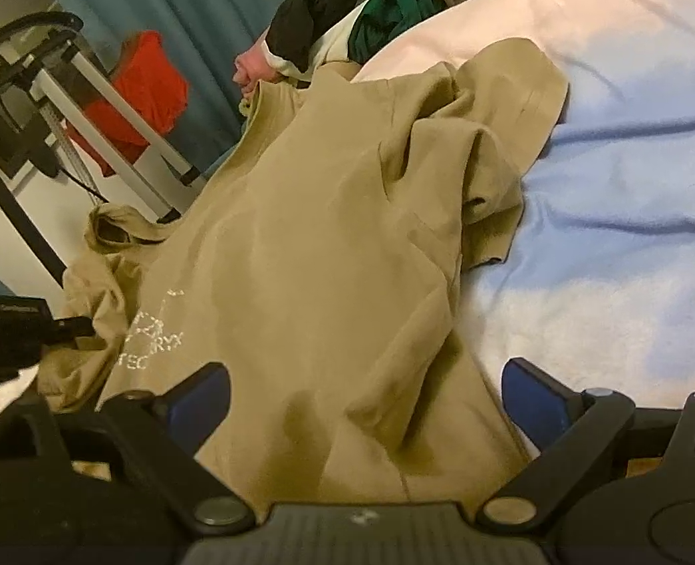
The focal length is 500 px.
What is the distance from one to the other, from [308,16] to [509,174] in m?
0.86

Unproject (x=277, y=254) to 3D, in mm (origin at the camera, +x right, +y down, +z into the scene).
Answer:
(-35, -14, 242)

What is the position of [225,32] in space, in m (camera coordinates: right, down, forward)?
(-0.343, -0.680, 1.204)

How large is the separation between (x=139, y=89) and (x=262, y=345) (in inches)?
37.45

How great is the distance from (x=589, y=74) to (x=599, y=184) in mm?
94

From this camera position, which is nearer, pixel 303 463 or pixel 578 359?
pixel 578 359

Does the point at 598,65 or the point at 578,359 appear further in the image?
the point at 598,65

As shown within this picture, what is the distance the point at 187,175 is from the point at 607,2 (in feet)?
3.22

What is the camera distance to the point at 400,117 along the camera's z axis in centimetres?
23.8

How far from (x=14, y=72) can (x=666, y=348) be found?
99.1cm

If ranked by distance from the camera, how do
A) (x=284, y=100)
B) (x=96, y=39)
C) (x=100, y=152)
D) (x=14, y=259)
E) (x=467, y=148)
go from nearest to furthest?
1. (x=467, y=148)
2. (x=284, y=100)
3. (x=100, y=152)
4. (x=96, y=39)
5. (x=14, y=259)

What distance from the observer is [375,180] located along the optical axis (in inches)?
8.82

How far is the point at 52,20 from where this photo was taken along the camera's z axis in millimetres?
854

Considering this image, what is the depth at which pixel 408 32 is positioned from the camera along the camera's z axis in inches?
15.69

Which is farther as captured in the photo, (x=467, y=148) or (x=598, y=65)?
(x=598, y=65)

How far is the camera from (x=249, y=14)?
120.4 cm

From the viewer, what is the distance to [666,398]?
11.7 cm

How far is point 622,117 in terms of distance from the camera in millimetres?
200

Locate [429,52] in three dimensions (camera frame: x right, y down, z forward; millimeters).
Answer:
(63, -180, 354)

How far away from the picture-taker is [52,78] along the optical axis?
74.8 centimetres

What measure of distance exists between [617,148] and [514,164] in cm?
4.9

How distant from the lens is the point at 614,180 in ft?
0.58

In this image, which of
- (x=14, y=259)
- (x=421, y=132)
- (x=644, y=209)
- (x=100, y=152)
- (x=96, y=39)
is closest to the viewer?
(x=644, y=209)
